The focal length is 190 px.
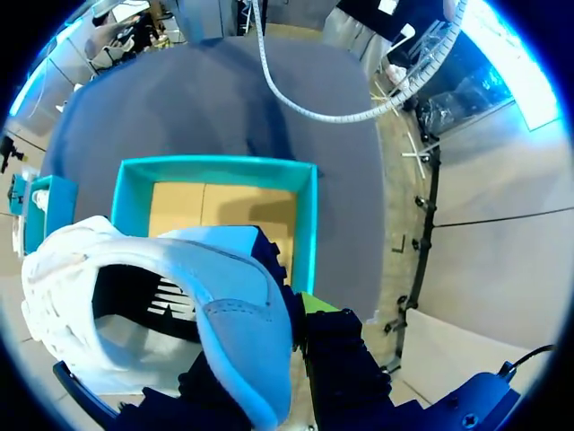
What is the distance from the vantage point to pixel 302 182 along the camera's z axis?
0.362 m

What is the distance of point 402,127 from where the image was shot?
143.2cm

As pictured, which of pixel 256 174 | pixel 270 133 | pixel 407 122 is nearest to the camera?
pixel 256 174

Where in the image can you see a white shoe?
(135, 297)

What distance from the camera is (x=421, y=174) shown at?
139.6 centimetres

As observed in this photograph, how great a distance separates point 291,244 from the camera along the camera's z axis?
0.415 m

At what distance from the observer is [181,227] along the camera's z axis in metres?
0.389

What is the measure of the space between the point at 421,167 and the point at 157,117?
1.953m

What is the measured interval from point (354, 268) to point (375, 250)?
0.242ft

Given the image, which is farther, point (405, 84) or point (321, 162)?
point (405, 84)

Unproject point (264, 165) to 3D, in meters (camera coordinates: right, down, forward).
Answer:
(-0.034, -0.087, 0.295)

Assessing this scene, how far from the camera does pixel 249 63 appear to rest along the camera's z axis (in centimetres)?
45.8

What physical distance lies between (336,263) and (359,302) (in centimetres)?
12.6

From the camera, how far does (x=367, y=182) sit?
459mm

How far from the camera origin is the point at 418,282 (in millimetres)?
1239

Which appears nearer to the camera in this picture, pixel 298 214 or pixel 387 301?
pixel 298 214

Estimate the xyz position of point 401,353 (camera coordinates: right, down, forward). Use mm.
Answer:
(1111, 1280, 1224)

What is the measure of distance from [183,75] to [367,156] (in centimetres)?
64.6
